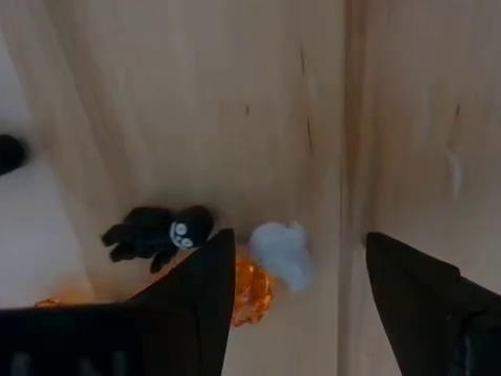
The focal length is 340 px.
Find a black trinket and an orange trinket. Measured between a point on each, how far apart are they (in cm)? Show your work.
Black trinket: at (160, 232), depth ≈ 10.4 cm
Orange trinket: at (248, 290), depth ≈ 11.2 cm
Gap across the image ≈ 3.3 cm
Depth gap = 11.2 - 10.4 = 0.8 cm
Total distance = √(gap across the image² + depth gap²) = √(3.3² + 0.8²) = 3.4 cm
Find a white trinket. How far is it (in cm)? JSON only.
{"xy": [284, 254], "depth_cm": 11.2}
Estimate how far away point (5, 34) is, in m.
0.09
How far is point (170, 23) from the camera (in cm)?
8.9
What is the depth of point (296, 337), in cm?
12.9
